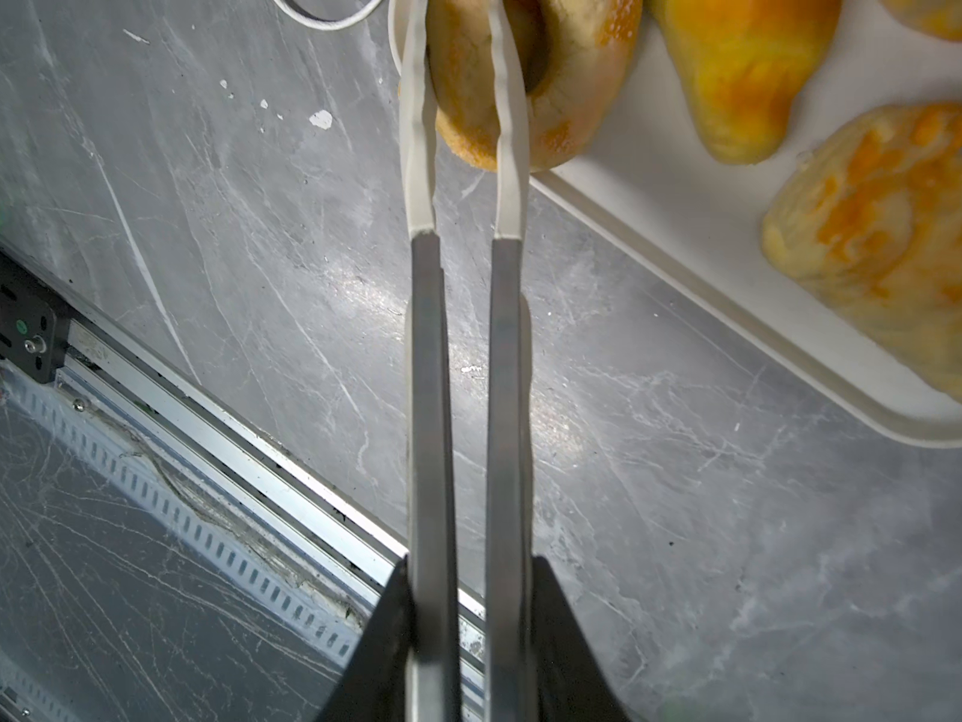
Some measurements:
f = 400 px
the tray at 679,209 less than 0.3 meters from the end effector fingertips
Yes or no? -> yes
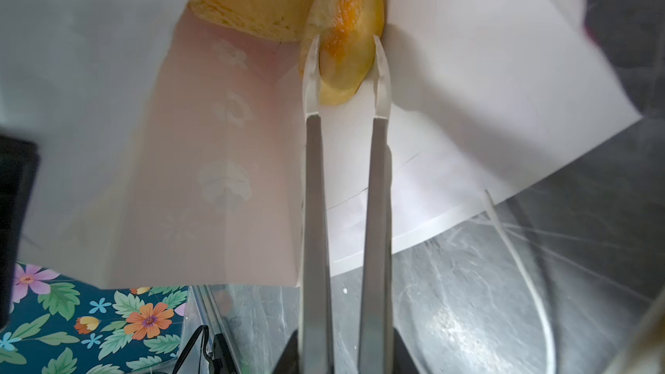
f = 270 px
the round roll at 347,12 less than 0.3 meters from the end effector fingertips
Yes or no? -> yes
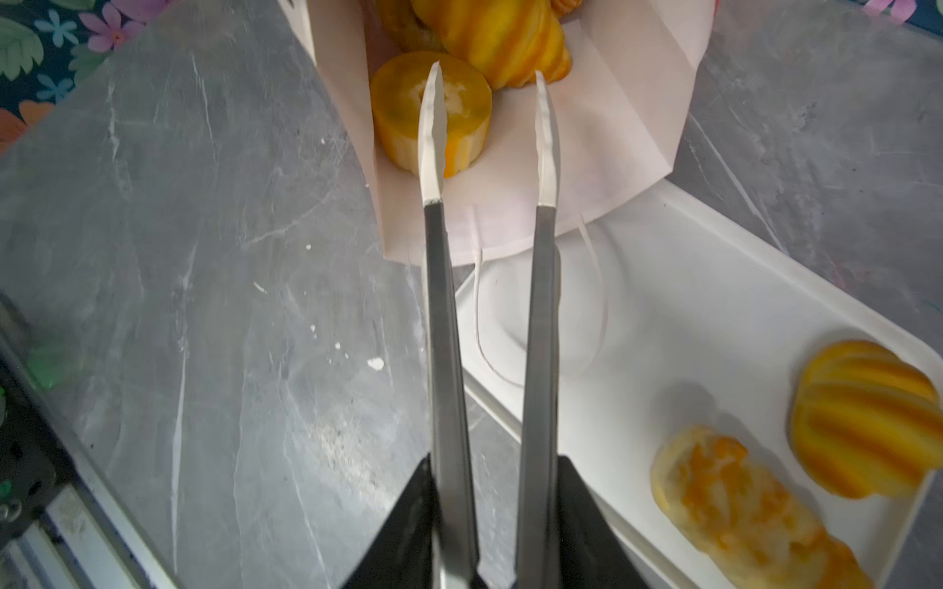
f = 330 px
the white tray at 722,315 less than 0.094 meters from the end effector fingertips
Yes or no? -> no
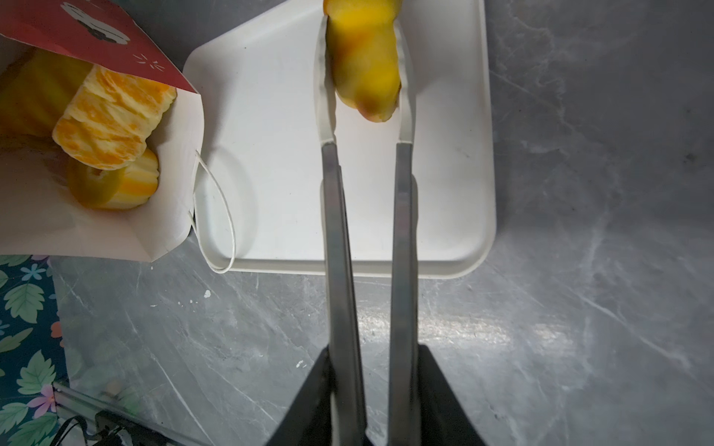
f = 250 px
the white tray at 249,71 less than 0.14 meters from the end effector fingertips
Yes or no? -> no
